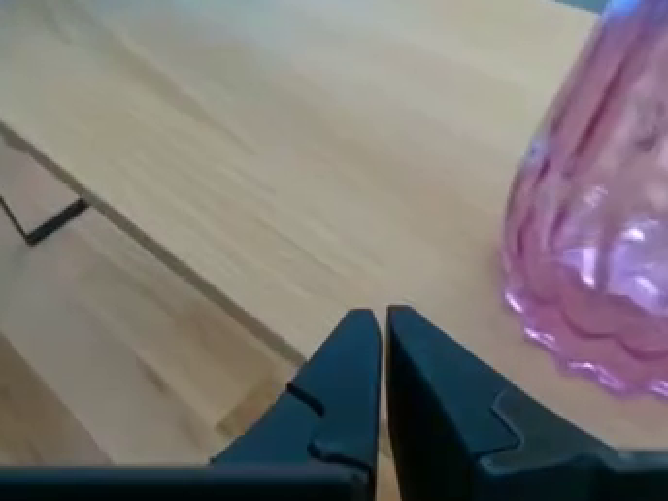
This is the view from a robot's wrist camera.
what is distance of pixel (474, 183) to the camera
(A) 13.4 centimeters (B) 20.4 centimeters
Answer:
B
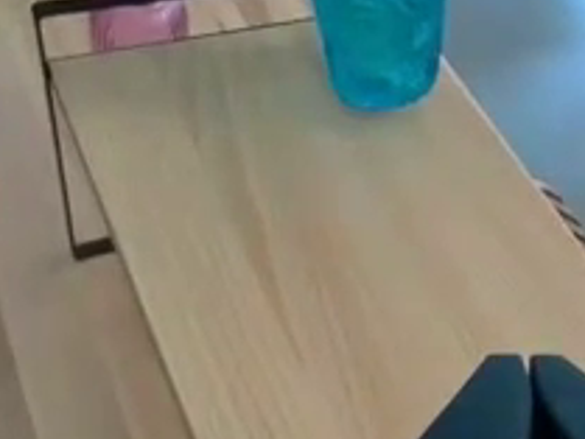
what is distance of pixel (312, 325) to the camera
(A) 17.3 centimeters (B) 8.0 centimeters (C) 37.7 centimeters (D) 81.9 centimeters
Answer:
C
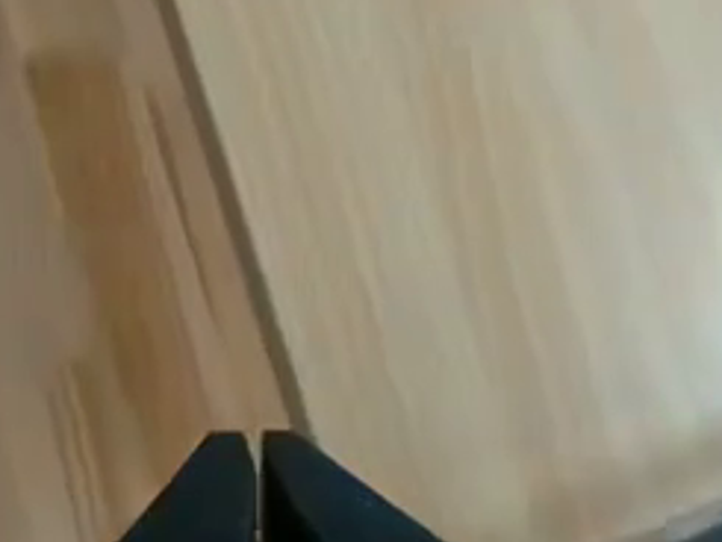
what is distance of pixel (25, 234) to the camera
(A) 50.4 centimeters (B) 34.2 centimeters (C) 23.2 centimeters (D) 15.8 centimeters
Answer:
B
